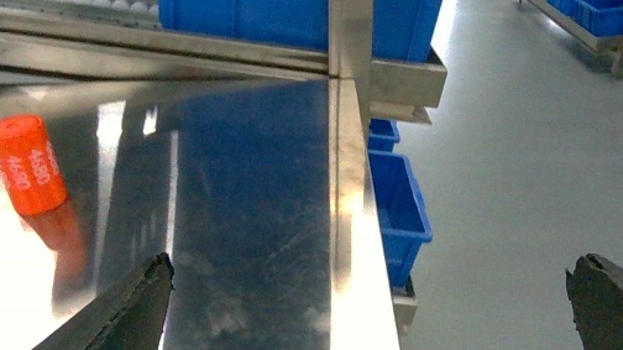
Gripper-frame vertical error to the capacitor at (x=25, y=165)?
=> Down 0.154 meters
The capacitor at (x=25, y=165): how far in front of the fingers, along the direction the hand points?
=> Approx. 0.293 meters
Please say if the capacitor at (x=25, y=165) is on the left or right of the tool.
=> Left
